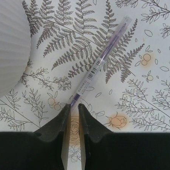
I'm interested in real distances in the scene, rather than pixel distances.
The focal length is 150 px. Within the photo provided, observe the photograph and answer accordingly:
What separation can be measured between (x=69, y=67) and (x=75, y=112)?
0.184ft

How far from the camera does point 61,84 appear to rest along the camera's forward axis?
18.0 cm

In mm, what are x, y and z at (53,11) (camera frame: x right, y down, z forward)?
(-36, -84, 167)

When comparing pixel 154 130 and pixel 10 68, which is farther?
pixel 154 130

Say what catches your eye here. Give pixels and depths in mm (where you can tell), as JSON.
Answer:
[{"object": "bowl", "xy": [4, 53], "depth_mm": 99}, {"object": "clear purple pen", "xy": [100, 62]}]

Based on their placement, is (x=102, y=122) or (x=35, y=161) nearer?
(x=35, y=161)

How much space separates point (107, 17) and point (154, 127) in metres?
0.144

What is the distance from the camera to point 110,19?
169 millimetres

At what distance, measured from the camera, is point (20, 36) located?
0.122 metres

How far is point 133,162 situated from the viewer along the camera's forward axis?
0.100 ft

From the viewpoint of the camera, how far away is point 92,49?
17.4 cm

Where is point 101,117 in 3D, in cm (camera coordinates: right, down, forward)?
(2.0, 4.1, 18.6)

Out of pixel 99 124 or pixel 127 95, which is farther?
pixel 127 95

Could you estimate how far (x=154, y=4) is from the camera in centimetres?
16.6

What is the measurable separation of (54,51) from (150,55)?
0.365 feet

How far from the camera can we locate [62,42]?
0.173m

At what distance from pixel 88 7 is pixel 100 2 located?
0.013 metres

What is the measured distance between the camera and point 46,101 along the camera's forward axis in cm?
18.3
